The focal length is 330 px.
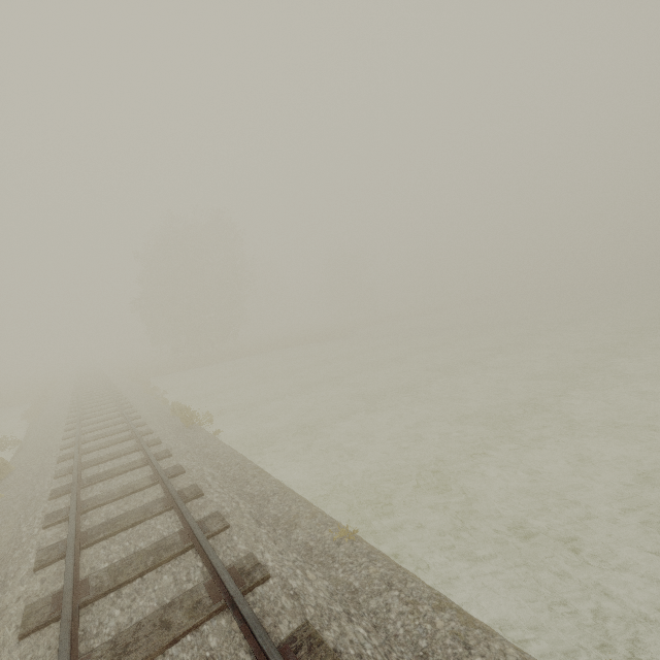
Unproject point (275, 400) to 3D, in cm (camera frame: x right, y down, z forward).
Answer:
(-290, 379, 1770)

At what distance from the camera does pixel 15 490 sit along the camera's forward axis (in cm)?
838

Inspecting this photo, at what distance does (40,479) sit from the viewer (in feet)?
28.1

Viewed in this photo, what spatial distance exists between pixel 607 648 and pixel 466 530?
7.77 ft

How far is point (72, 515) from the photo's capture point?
5941mm

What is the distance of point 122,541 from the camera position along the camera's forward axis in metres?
5.32

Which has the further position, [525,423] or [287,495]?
[525,423]

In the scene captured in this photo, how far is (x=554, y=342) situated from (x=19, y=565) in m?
24.0

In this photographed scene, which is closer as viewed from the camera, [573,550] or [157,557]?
[157,557]

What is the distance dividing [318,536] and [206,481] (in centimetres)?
318

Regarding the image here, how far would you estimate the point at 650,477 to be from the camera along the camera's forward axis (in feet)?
22.5

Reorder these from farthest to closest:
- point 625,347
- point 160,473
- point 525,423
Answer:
point 625,347 → point 525,423 → point 160,473

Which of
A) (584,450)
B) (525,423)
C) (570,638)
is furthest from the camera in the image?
(525,423)

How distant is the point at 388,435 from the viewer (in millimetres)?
10977

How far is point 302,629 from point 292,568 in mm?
951

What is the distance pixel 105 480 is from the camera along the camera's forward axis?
25.5ft

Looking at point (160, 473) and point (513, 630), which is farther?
point (160, 473)

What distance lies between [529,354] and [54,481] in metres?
21.0

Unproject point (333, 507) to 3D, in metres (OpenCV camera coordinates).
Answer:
(0.08, 4.05, 7.52)

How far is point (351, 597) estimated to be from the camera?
12.6 ft
